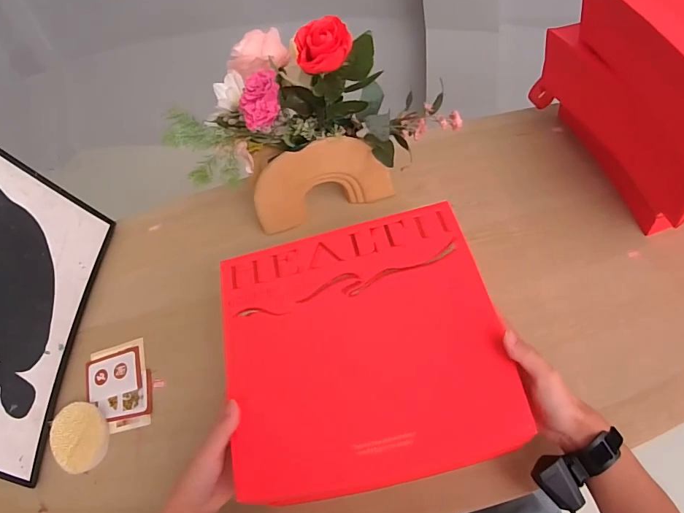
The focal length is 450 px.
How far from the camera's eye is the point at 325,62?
38.4 cm

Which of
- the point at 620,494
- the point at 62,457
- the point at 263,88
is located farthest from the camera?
the point at 62,457

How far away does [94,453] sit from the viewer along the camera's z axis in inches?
20.69

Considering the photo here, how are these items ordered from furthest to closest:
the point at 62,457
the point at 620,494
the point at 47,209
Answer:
1. the point at 47,209
2. the point at 62,457
3. the point at 620,494

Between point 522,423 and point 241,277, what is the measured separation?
0.348m

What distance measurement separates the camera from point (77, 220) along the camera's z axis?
678 millimetres

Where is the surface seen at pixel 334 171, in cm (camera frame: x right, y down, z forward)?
(-1.0, -12.0, 62.4)

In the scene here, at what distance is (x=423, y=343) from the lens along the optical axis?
0.436 meters

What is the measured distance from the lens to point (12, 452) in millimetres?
481

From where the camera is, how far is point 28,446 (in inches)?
19.92

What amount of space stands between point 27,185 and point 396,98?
1.138m

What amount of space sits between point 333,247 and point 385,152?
0.150 metres

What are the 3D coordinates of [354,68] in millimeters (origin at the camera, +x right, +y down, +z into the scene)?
(15, -193, 432)

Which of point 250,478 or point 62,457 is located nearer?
point 250,478

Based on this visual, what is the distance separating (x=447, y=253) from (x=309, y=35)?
273mm

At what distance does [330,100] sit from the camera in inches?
20.04

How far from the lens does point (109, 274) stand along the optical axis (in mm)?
711

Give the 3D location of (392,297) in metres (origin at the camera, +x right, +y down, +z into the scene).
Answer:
(0.053, 0.043, 0.471)

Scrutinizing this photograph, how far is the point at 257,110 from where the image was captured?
477 millimetres

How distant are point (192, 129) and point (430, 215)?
31.1cm

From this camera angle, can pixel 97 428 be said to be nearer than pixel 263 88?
No

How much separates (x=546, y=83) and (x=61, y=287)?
858 mm
